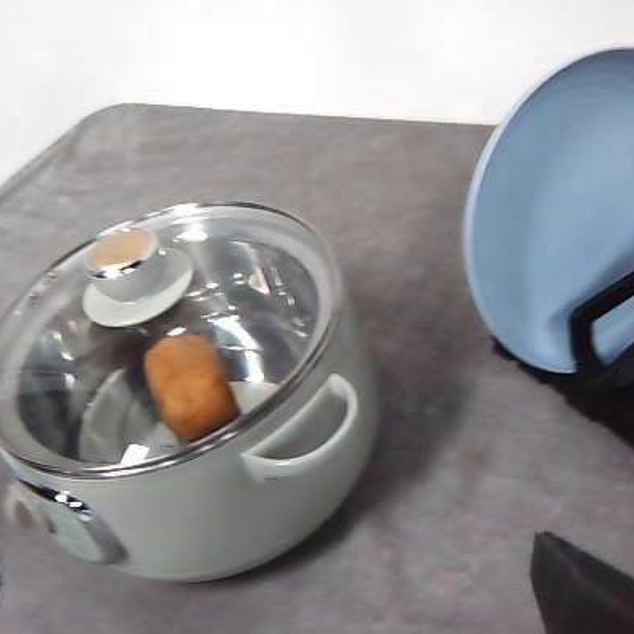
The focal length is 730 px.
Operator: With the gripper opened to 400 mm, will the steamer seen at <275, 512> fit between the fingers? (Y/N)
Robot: Y.
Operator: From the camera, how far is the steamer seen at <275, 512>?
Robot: 41.3 cm.
